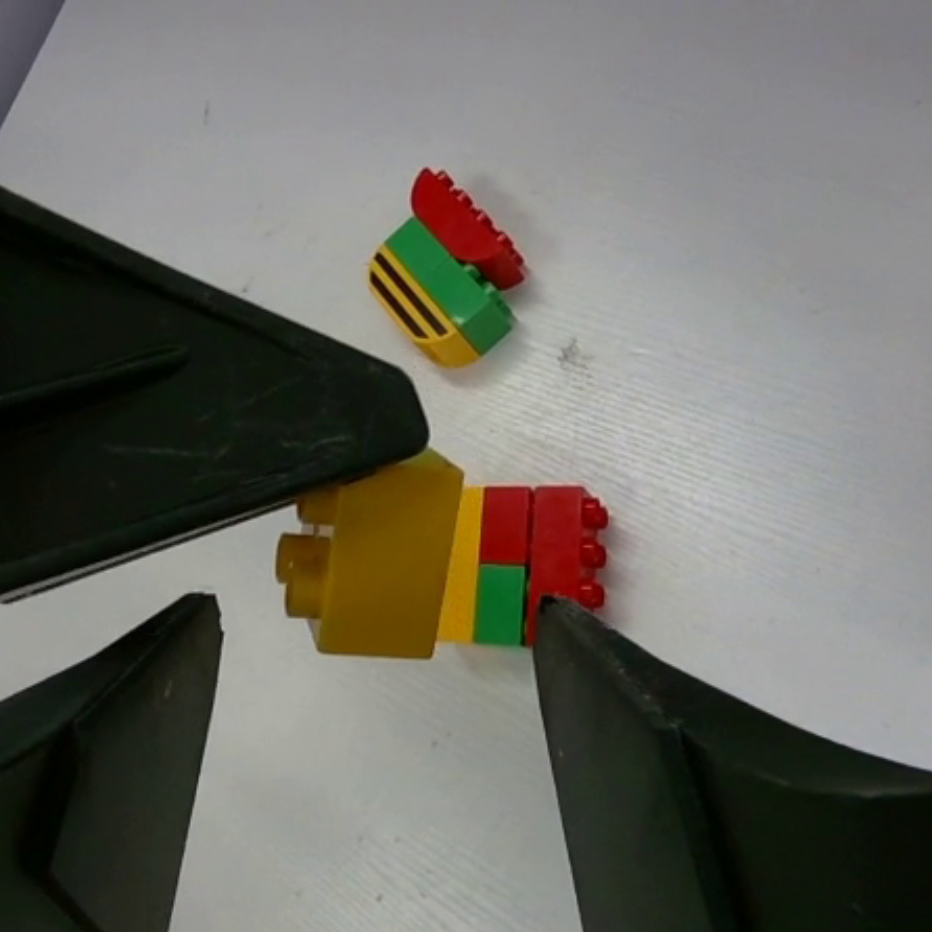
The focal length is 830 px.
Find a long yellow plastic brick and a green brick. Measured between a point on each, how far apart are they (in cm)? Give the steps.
Long yellow plastic brick: pixel (456, 632), depth ≈ 32.5 cm
Green brick: pixel (498, 615), depth ≈ 32.0 cm
Offset in the image plane ≈ 1.7 cm
Depth offset = 32.5 − 32.0 = 0.5 cm
Total distance = √(offset in the image plane² + depth offset²) = √(1.7² + 0.5²) = 1.8 cm
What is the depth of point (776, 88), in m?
0.352
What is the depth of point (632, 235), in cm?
36.5
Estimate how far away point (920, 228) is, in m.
0.314
